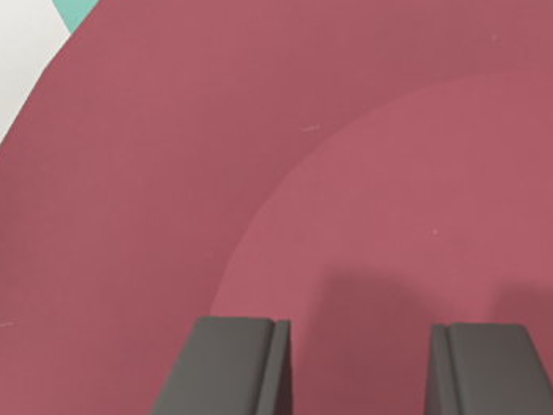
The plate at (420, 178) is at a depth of 10.5 cm.
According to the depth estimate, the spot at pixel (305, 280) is 10.8 cm from the camera.
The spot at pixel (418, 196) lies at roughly 10.5 cm from the camera.
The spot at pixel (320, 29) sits 10.9 cm from the camera.
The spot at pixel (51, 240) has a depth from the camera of 11.2 cm.
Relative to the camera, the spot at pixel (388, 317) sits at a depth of 10.2 cm.
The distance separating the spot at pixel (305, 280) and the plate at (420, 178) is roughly 2.3 cm.
